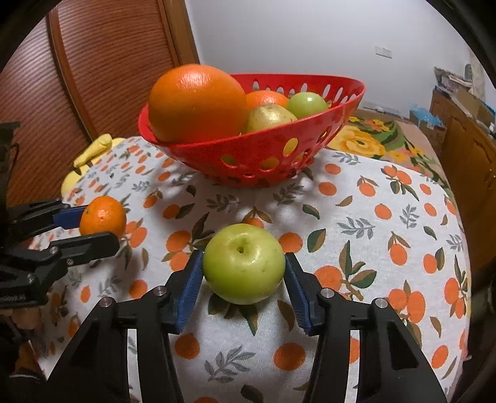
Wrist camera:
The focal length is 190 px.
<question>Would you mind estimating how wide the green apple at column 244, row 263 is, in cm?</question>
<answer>about 4.7 cm</answer>
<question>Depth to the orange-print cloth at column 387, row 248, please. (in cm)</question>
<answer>about 13.0 cm</answer>
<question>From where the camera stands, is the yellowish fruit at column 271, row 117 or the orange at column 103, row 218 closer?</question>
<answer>the orange</answer>
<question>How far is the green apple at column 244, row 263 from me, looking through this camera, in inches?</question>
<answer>about 3.7 in</answer>
